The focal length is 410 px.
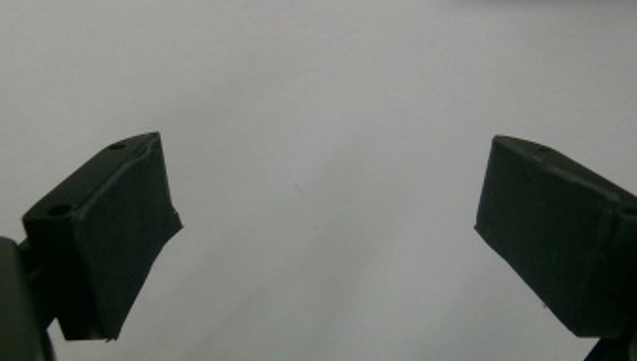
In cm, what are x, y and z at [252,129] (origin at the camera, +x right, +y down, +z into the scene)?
(-3.2, -2.4, 19.6)

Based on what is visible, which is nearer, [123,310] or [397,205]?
[123,310]

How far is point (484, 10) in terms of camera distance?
0.807 ft

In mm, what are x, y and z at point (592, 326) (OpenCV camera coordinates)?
(51, 27, 77)

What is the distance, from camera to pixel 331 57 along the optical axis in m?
0.22

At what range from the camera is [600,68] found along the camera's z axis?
235 millimetres

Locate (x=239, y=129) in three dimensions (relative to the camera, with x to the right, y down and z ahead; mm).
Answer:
(-38, -24, 195)

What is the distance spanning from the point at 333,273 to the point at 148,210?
9.4 centimetres

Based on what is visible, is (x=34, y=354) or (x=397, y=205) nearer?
(x=34, y=354)

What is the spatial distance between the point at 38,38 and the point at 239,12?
0.340 feet

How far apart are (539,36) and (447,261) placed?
0.495 feet

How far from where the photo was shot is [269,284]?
0.17 metres

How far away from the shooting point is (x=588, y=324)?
3.04 inches

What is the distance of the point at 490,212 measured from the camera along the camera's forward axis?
102mm

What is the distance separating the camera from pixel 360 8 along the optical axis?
23.7cm

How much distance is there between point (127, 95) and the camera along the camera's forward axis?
19.6cm

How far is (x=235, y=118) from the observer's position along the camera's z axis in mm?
198

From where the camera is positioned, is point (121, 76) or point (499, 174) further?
point (121, 76)

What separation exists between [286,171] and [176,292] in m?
0.07

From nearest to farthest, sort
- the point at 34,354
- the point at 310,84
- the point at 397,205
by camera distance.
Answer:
the point at 34,354
the point at 397,205
the point at 310,84

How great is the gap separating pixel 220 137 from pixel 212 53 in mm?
50

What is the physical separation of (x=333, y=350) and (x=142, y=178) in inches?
4.07

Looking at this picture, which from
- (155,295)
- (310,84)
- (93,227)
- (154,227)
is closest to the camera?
(93,227)
